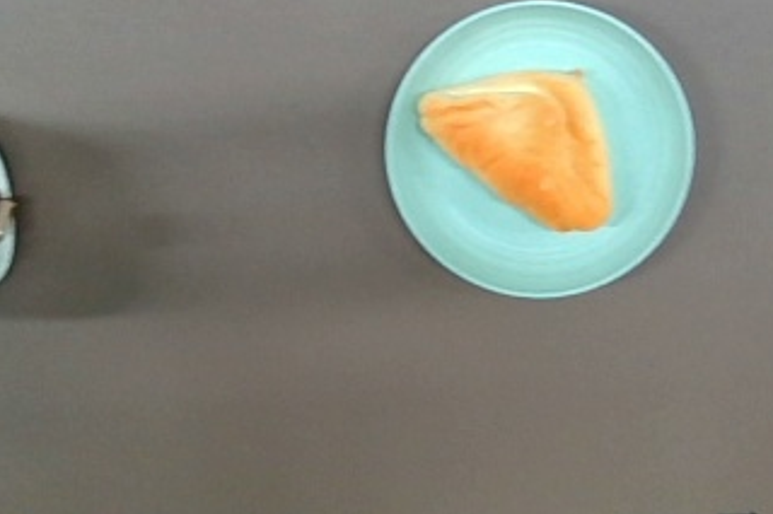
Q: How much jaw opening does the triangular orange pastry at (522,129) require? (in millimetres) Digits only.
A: 95
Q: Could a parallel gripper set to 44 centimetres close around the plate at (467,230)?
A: yes
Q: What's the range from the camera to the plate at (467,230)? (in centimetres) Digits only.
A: 63.3
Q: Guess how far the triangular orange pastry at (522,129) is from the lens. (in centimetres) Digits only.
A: 57.9
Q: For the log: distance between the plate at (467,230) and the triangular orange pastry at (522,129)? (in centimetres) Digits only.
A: 9.2
